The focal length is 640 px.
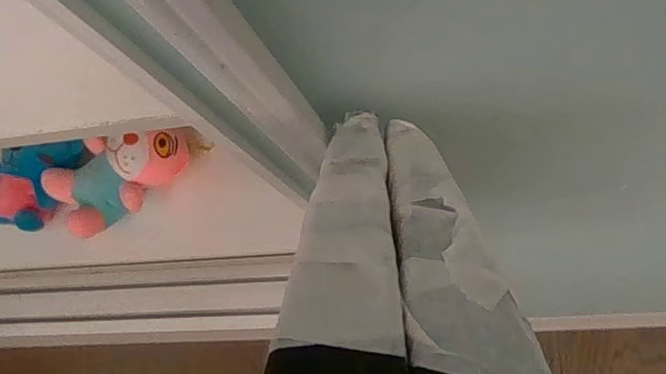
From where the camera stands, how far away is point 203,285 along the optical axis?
860 mm

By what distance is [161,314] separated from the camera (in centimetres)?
86.2

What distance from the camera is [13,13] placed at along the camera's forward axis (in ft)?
1.395

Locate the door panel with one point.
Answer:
[574,9]

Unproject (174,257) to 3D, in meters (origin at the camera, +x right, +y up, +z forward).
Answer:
(-0.218, -0.096, 0.871)

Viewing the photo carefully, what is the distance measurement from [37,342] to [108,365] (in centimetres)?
10.6

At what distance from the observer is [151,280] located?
876 mm

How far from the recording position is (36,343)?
92.0cm

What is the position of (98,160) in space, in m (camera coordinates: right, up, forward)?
(-0.321, 0.037, 0.860)

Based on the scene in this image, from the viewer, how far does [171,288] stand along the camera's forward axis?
2.846 ft

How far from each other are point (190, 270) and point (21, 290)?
266mm

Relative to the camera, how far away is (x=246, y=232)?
2.818 ft

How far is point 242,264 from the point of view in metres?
0.853
